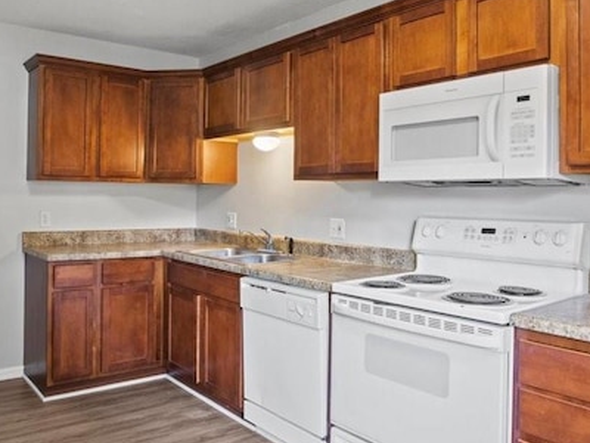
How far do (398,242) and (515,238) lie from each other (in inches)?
28.4

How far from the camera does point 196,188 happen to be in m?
4.75

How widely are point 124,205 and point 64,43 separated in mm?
1302

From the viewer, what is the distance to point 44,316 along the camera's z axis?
3446mm

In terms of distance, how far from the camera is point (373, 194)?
323 cm

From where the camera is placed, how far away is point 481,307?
1.97 meters

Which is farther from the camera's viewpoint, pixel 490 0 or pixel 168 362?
pixel 168 362

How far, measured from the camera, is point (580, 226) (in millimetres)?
2296

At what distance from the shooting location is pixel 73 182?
157 inches

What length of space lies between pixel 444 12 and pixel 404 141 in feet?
1.92

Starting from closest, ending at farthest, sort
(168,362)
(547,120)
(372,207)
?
(547,120) < (372,207) < (168,362)

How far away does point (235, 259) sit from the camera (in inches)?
145

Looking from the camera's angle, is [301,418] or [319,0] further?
[319,0]

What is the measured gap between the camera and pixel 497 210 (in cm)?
263

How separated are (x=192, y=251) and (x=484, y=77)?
2.18 m

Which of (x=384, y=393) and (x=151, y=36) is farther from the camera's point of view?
(x=151, y=36)

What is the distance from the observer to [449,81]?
7.99 ft

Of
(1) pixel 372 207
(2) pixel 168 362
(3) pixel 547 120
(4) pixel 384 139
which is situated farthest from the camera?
(2) pixel 168 362

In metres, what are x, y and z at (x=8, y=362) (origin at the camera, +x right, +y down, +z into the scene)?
(-2.01, 0.99, 3.86)

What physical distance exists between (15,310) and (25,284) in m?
0.20

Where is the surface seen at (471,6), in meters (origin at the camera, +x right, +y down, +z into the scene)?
(0.74, -0.90, 2.36)

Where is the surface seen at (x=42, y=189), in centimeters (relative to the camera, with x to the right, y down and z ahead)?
(-183, -23, 394)

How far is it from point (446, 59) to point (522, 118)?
482mm
